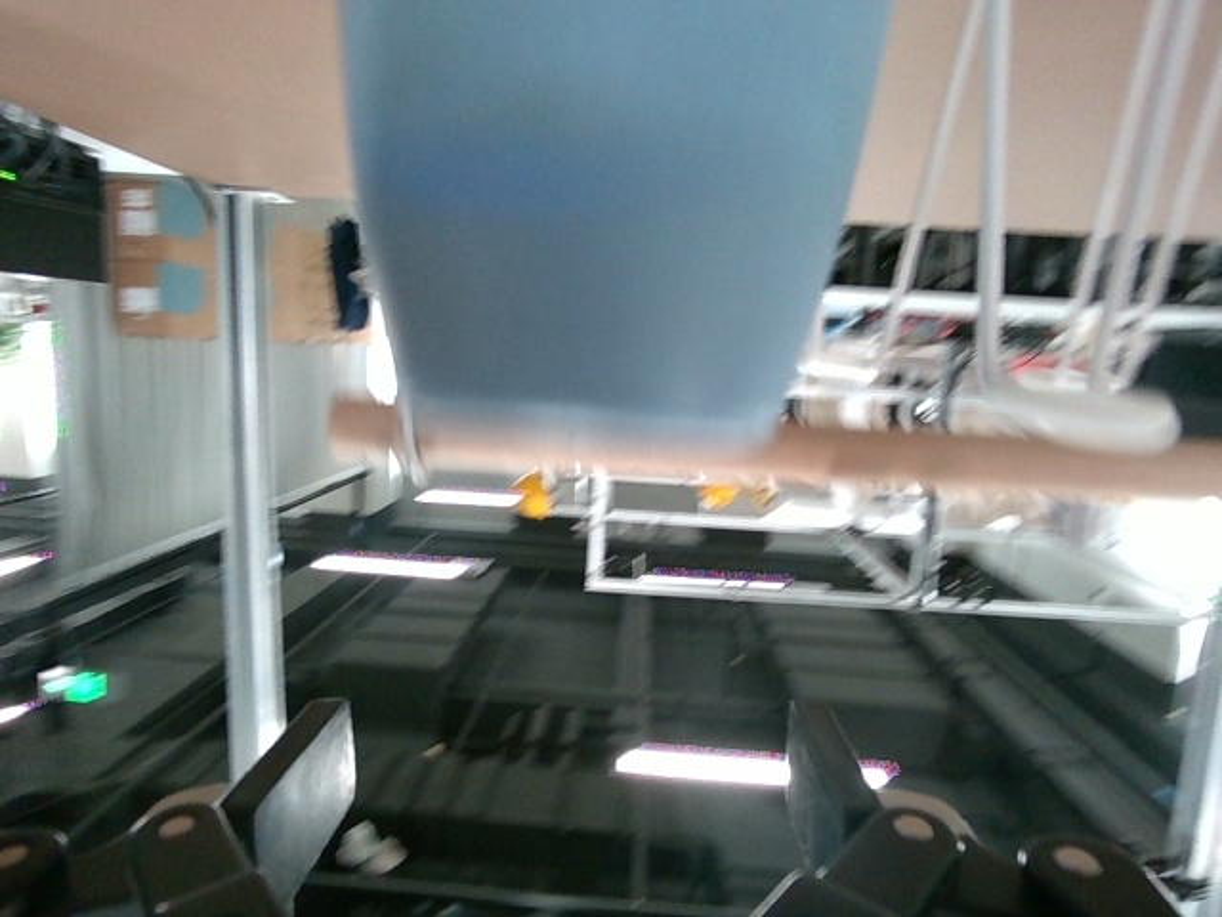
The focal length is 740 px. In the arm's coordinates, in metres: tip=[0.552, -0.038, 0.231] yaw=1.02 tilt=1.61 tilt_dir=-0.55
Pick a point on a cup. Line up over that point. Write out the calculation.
Cup: pixel (611, 211)
Where the gripper would land: (586, 448)
Gap right in the image ≈ 0.003 m
Gap up in the image ≈ 0.012 m
Image right, in the arm's axes = (cos(yaw), sin(yaw)) = (cos(1.02), sin(1.02)) = (0.523, 0.852)
Image up, in the arm's axes = (-sin(yaw), cos(yaw)) = (-0.852, 0.523)
Move = gap right × image right + gap up × image up = 0.003 × (0.523, 0.852) + 0.012 × (-0.852, 0.523) = (-0.009, 0.009) m
Goal = tip + move = (0.552, -0.038) + (-0.009, 0.009) = (0.543, -0.029) m
Length of the move = √((-0.009)² + 0.009²) = 0.013 m
Already lined up (within 0.02 m)? 0.013 < 0.02, so yes
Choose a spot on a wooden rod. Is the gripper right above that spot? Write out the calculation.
Wooden rod: pixel (993, 455)
Where the gripper would land: (586, 448)
Gap right in the image ≈ 0.086 m
Gap up in the image ≈ 0.002 m
Image right, in the arm's axes = (cos(yaw), sin(yaw)) = (cos(1.02), sin(1.02)) = (0.523, 0.852)
Image up, in the arm's axes = (-sin(yaw), cos(yaw)) = (-0.852, 0.523)
Move = gap right × image right + gap up × image up = 0.086 × (0.523, 0.852) + 0.002 × (-0.852, 0.523) = (0.043, 0.074) m
Goal = tip + move = (0.552, -0.038) + (0.043, 0.074) = (0.595, 0.036) m
Length of the move = √(0.043² + 0.074²) = 0.086 m
Lined up (within 0.02 m)? 0.086 ≥ 0.02, so no
